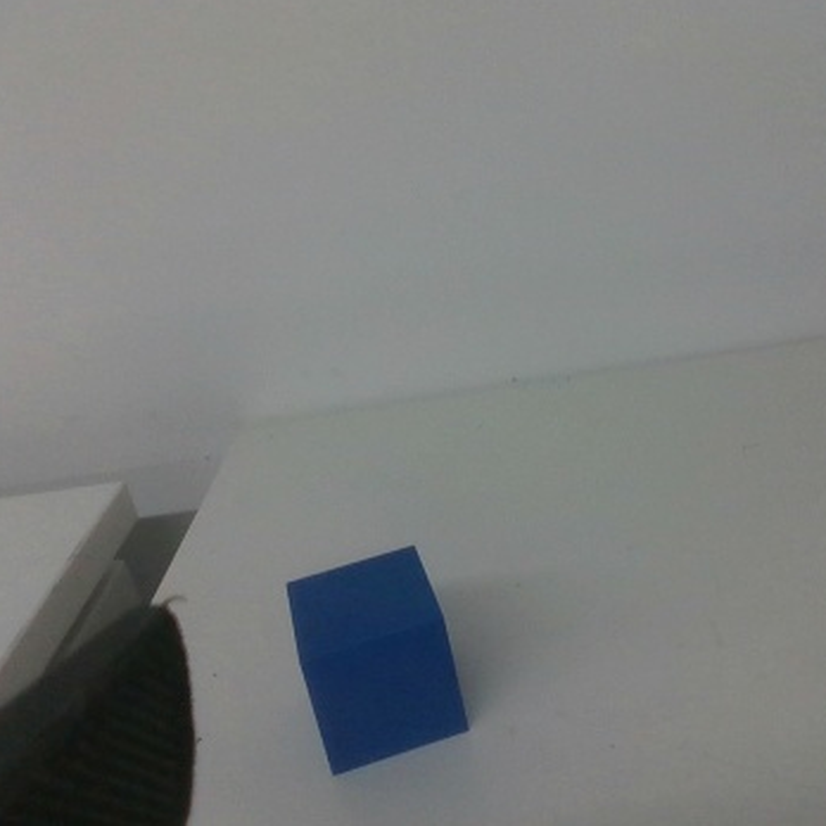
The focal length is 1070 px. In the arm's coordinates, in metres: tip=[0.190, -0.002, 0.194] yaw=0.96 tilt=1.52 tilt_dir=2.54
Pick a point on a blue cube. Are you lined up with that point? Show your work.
Blue cube: pixel (369, 620)
Where the gripper would land, going straight down: below the image
Offset right in the image ≈ -0.065 m
Offset up in the image ≈ 0.206 m
Image right, in the arm's axes = (cos(yaw), sin(yaw)) = (cos(0.96), sin(0.96)) = (0.574, 0.819)
Image up, in the arm's axes = (-sin(yaw), cos(yaw)) = (-0.819, 0.574)
Move = offset right × image right + offset up × image up = -0.065 × (0.574, 0.819) + 0.206 × (-0.819, 0.574) = (-0.206, 0.065) m
New position = tip + move = (0.190, -0.002) + (-0.206, 0.065) = (-0.016, 0.063) m
Length of the move = √((-0.206)² + 0.065²) = 0.216 m
Lined up (within 0.02 m)? 0.216 ≥ 0.02, so no
